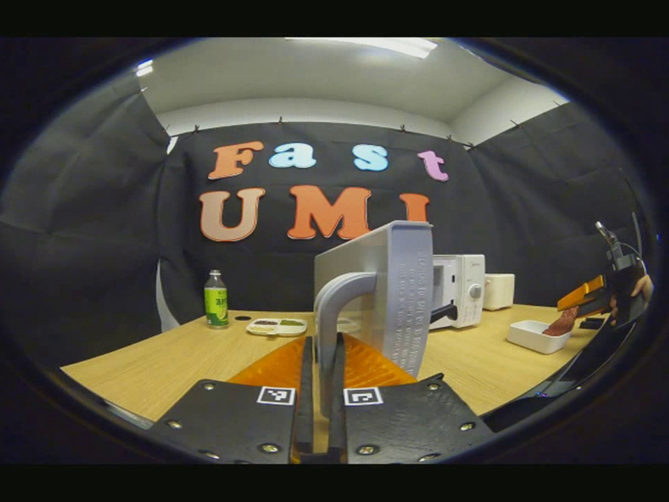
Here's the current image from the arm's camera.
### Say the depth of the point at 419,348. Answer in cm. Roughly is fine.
12 cm

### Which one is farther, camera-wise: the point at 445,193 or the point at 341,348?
the point at 445,193

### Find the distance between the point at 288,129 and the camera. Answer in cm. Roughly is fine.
115 cm

